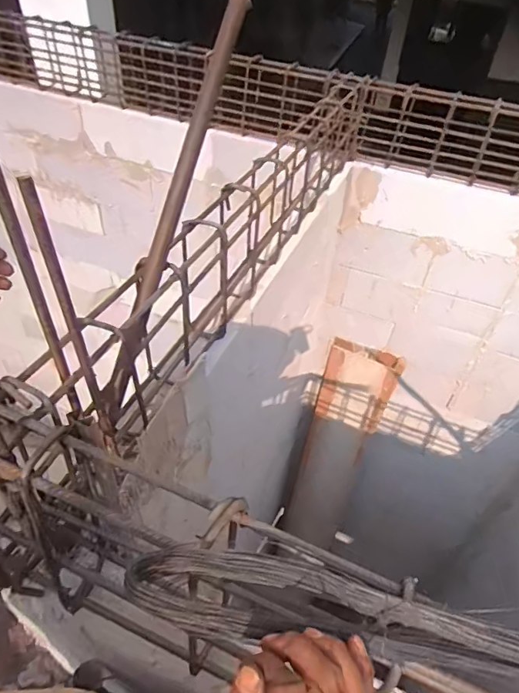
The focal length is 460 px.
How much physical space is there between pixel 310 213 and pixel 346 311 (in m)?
0.744

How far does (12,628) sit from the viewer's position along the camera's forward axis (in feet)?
2.383

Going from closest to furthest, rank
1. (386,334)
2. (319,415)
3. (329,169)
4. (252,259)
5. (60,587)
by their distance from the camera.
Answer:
(60,587) < (252,259) < (329,169) < (386,334) < (319,415)

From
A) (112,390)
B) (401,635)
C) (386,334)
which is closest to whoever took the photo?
(401,635)

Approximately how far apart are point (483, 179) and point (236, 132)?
90.0cm

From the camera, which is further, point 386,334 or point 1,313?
point 386,334

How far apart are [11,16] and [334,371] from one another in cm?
200.0

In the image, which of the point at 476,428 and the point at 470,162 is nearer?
the point at 470,162

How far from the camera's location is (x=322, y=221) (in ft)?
4.648

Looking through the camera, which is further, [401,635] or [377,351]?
[377,351]

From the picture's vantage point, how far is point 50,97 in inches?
80.58

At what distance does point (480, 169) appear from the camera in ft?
4.978

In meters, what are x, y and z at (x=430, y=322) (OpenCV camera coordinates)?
(0.689, -0.095, 1.855)

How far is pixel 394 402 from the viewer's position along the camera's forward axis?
2.230 m

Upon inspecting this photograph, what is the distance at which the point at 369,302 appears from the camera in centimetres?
193.5

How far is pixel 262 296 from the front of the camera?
42.54 inches

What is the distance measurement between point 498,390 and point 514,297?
0.457 meters

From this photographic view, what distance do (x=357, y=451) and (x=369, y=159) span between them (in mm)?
1349

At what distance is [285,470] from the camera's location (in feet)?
8.196

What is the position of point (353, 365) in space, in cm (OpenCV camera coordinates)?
(42.4, 8.4, 208.4)

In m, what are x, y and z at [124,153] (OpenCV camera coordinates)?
(-0.583, -0.833, 2.006)

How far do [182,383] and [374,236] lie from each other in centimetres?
125.6

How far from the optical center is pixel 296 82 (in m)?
1.605
